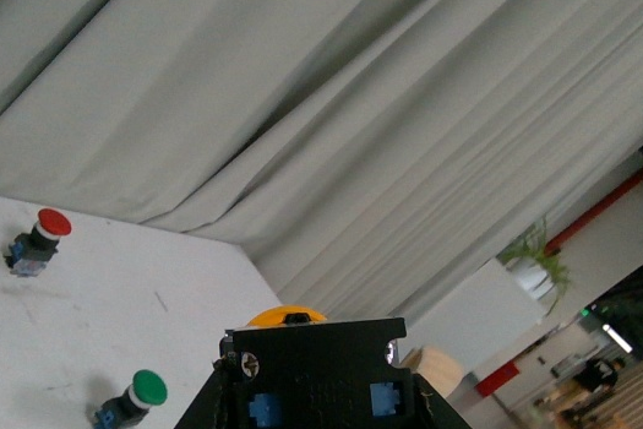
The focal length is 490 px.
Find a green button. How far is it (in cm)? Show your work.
Pixel: (148, 384)
Edge pixels: (135, 373), (163, 401)
Apparent size = √((163 - 135)² + (401 - 373)²) = 40 px
Physical size ≈ 3.7 cm
Distance from the camera = focal length × physical size / apparent size = 490 × 3.7 / 40 = 45.3 cm
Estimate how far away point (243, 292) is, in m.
0.929
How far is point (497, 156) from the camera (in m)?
1.222
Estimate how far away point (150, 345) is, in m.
0.618
